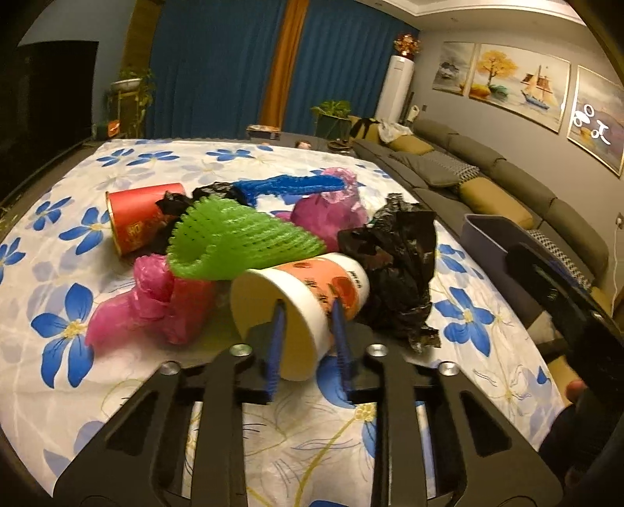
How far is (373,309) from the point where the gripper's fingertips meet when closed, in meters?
0.068

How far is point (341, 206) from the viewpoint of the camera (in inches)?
8.69

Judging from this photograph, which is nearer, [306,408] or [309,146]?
[306,408]

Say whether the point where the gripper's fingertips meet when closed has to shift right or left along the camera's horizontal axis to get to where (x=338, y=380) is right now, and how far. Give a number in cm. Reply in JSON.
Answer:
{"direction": "right", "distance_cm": 2.0}

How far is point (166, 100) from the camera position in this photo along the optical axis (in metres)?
2.200

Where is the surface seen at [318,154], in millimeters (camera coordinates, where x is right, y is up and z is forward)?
(22, 240, 576)

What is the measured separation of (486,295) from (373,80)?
11.437ft

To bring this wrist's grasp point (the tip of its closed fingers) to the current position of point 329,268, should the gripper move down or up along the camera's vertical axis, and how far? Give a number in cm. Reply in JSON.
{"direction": "up", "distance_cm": 2.2}

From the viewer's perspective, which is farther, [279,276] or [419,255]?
[419,255]

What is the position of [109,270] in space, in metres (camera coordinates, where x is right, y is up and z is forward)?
(-0.187, -0.021, 0.163)

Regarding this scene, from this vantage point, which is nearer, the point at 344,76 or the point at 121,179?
the point at 121,179

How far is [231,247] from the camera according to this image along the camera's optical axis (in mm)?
111

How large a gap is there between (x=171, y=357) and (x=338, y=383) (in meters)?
0.115

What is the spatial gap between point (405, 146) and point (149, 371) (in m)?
2.573

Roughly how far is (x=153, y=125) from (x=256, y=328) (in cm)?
347.7

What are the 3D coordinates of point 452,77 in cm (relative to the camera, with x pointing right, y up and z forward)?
(170.5, 203.8, 187.9)

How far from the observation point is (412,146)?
209.8 cm

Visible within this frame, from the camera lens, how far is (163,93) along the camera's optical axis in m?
2.126

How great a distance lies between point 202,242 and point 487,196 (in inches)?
73.17

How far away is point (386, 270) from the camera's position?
0.167m

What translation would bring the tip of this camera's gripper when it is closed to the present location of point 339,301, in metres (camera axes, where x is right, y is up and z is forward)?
(0.016, 0.008, -0.012)

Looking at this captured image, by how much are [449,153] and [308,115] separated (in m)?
1.871

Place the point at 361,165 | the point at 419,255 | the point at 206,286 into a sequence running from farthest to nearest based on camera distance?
the point at 361,165 → the point at 419,255 → the point at 206,286

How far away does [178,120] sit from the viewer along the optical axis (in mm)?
2425

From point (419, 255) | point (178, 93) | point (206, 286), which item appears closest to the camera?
point (206, 286)

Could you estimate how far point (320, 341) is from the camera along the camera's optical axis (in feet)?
0.362

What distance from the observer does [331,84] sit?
2.625 m
